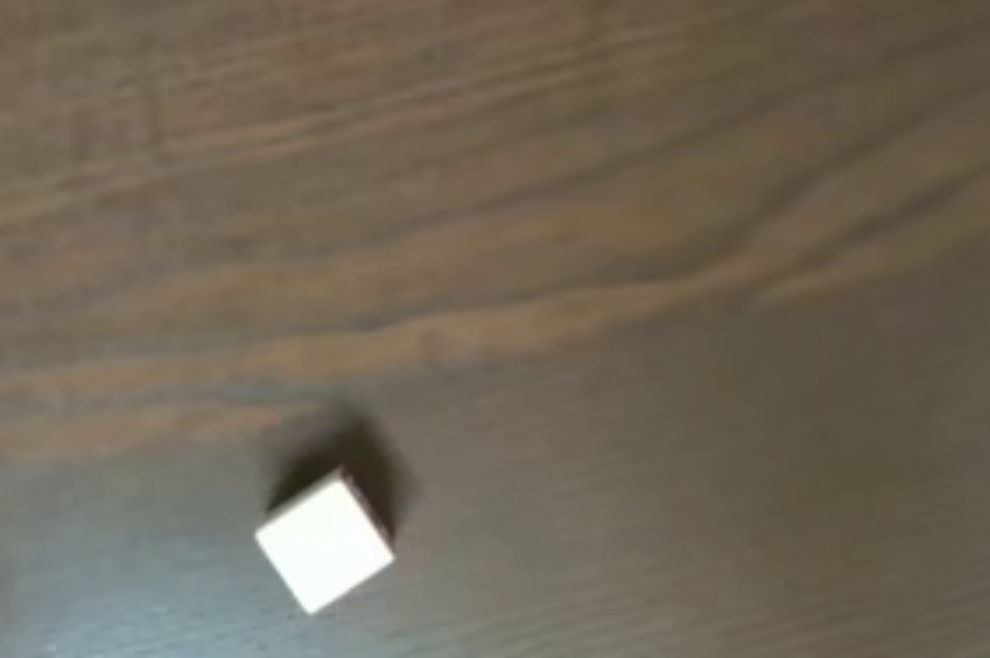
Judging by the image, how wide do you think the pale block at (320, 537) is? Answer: 31 mm
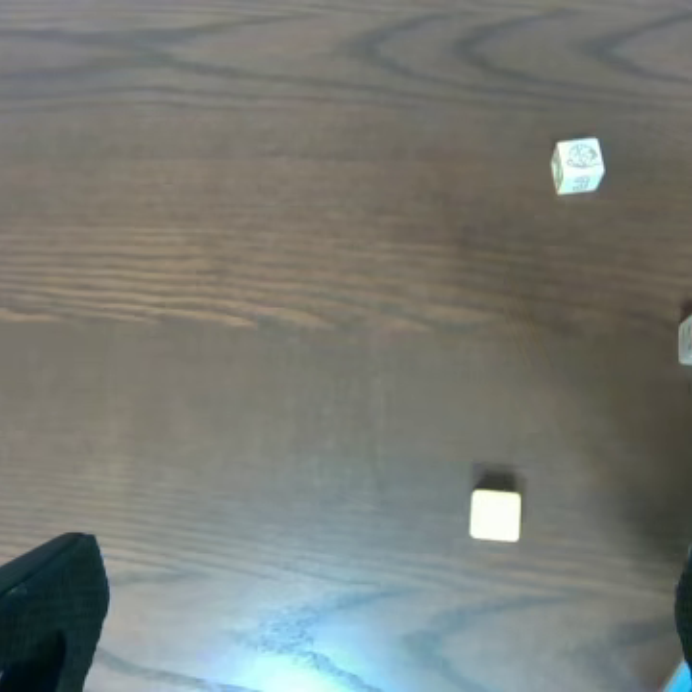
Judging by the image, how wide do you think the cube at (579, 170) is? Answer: 35 mm
